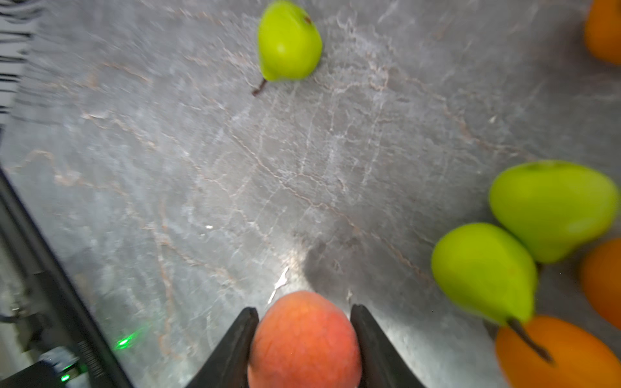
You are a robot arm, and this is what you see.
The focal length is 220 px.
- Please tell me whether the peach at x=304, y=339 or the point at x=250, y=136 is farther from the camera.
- Comparing the point at x=250, y=136 and the peach at x=304, y=339, the more distant object is the point at x=250, y=136.
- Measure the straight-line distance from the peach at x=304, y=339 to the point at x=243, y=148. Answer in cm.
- The vector from the peach at x=304, y=339 to the point at x=243, y=148 has a length of 10.4cm.
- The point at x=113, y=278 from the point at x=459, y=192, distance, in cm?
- A straight line from the point at x=113, y=278 to the point at x=459, y=192 would be 25.4cm long.
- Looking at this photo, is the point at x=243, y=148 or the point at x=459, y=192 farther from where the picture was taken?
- Given the point at x=243, y=148 and the point at x=459, y=192, the farther one from the lens is the point at x=243, y=148.
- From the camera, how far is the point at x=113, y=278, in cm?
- The distance between the lens and the point at x=113, y=278 is 18.2cm.
